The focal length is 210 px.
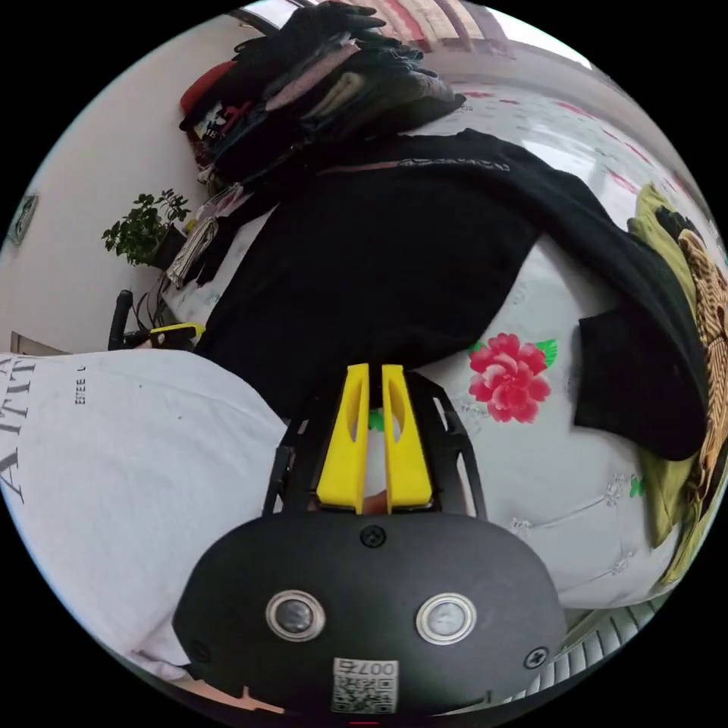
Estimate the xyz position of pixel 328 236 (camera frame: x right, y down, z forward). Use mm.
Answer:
(-59, -216, 300)

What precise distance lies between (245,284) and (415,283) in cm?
34.3

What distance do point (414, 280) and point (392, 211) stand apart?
139 millimetres

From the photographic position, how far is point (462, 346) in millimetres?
188

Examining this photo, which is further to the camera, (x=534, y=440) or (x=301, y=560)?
(x=534, y=440)

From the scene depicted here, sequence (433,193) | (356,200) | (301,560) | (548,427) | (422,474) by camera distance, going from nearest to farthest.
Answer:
(301,560) < (422,474) < (548,427) < (433,193) < (356,200)

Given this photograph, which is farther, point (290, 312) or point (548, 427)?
point (290, 312)

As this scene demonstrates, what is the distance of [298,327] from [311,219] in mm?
227

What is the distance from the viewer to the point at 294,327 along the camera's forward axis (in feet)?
0.94

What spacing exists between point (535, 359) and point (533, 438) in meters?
0.07

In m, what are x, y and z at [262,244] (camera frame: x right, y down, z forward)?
(-0.223, -0.275, 0.383)

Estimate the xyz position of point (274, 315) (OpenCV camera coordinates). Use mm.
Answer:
(-141, -88, 308)

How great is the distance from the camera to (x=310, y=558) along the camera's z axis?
0.127 ft

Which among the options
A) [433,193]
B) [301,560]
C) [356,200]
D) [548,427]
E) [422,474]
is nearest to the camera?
[301,560]

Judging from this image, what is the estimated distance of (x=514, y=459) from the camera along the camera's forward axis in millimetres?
151

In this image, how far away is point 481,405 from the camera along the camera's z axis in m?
0.17

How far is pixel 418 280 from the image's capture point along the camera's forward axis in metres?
0.22

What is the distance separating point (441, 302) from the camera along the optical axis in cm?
20.7

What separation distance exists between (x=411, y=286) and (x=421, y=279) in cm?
1.4

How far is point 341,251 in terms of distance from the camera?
0.929 ft

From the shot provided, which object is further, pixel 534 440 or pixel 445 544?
pixel 534 440

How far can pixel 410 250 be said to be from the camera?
237 mm

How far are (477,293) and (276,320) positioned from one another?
27.4 centimetres
